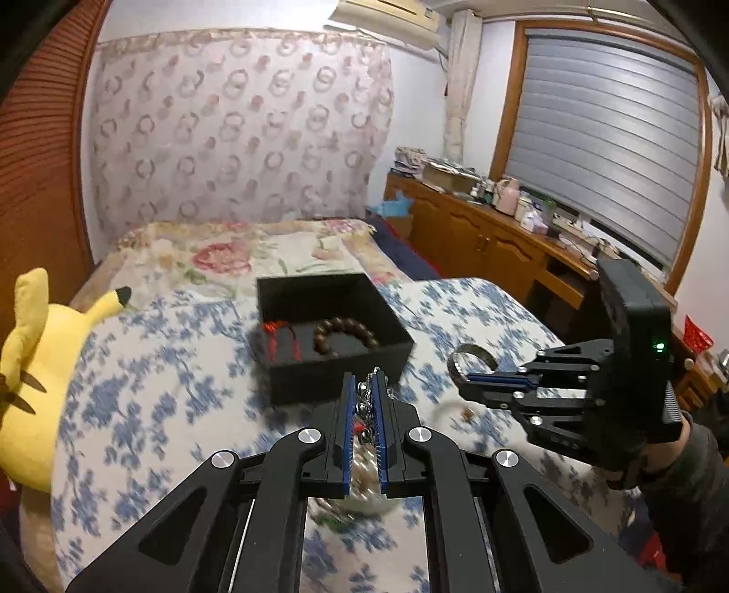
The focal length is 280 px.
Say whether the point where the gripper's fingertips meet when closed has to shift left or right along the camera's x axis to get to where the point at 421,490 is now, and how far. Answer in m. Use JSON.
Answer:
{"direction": "right", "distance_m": 0.017}

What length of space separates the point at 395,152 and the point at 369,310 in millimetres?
2280

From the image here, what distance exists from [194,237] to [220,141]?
0.94 m

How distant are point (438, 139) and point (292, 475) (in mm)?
2599

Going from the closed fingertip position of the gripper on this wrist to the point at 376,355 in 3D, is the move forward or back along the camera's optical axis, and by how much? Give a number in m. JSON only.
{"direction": "forward", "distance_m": 0.103}

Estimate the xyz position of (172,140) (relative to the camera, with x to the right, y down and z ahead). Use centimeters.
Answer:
(-130.2, -115.5, 131.2)

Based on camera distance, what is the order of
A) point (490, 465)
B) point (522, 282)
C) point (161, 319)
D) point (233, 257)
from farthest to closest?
point (522, 282) > point (233, 257) > point (161, 319) > point (490, 465)

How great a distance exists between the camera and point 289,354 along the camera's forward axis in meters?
0.28

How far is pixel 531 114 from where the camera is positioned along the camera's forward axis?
1358mm

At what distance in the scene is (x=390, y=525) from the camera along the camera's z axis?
160 mm

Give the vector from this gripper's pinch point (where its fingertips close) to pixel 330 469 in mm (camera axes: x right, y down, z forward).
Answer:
(-9, 10, -60)

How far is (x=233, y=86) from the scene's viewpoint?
50.98 inches

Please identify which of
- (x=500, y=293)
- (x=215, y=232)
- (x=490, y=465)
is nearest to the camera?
(x=490, y=465)

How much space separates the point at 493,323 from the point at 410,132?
2.29m

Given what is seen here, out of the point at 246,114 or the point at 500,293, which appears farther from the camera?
the point at 246,114

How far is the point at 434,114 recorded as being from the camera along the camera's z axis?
78.31 inches

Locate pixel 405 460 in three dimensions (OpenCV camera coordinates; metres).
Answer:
(0.012, 0.044, 0.074)

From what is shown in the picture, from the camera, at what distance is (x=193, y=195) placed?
161.7cm

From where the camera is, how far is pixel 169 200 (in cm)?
153.6

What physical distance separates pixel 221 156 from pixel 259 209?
521 mm

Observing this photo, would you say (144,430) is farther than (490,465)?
Yes

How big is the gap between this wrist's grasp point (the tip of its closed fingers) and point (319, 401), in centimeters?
13.2

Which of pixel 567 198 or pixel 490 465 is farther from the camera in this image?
pixel 567 198

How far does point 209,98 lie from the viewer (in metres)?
1.27

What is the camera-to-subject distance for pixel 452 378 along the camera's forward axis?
21.4 centimetres

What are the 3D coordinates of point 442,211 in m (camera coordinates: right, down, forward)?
(0.527, -0.659, 1.748)

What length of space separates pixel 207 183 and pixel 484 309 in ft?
6.52
